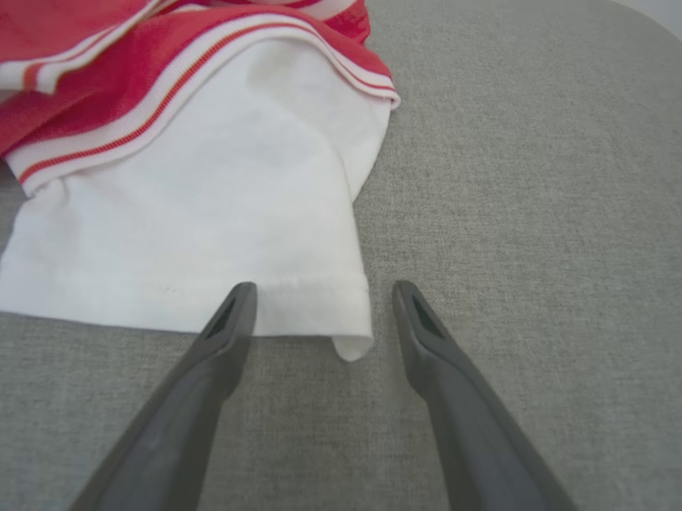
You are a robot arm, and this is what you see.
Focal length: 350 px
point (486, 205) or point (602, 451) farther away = Point (486, 205)
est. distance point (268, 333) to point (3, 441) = 74mm
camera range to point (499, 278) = 121mm
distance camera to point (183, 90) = 113mm
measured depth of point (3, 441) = 86mm
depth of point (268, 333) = 105mm
